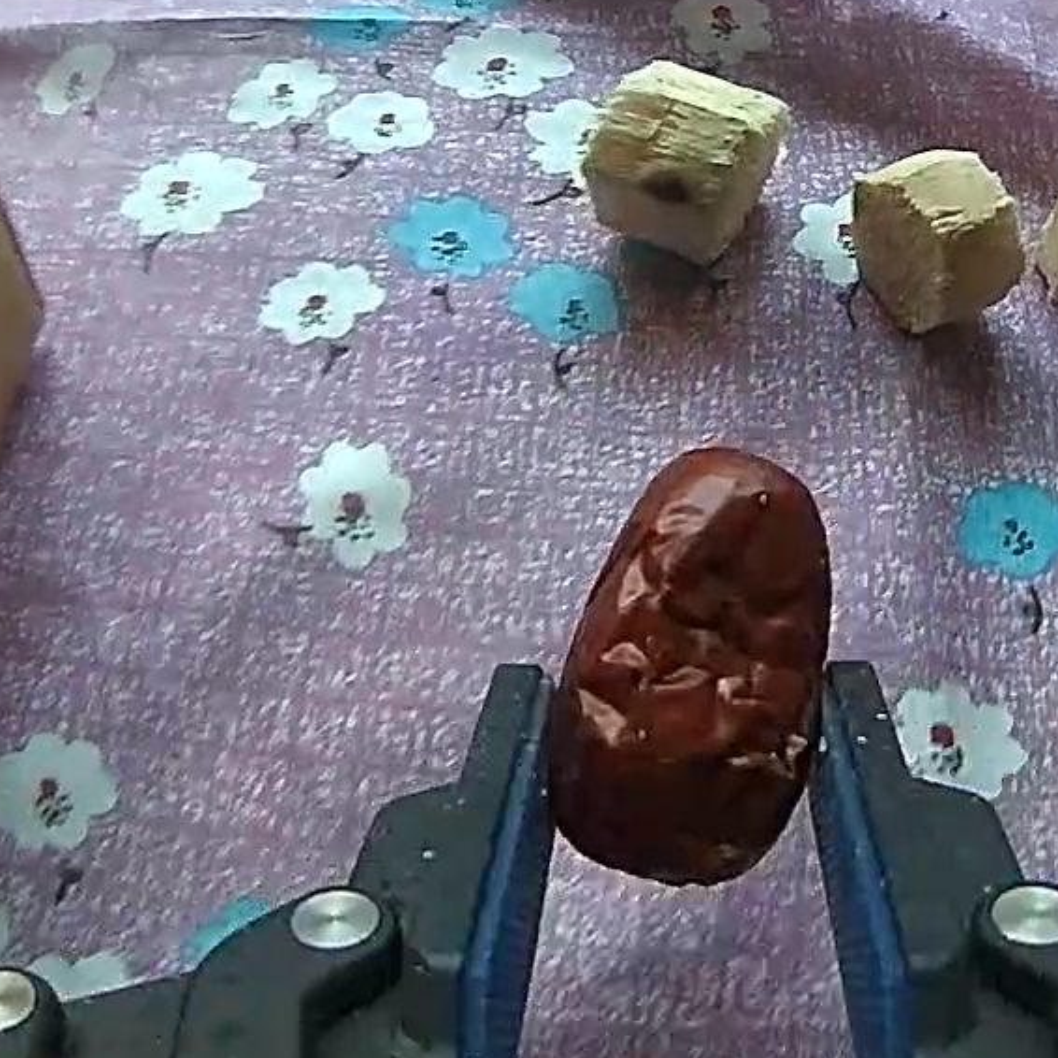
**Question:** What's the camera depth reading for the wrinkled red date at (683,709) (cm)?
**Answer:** 10.3

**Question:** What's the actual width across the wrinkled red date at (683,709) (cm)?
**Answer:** 2.4

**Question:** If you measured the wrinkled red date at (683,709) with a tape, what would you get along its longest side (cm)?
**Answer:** 4.3

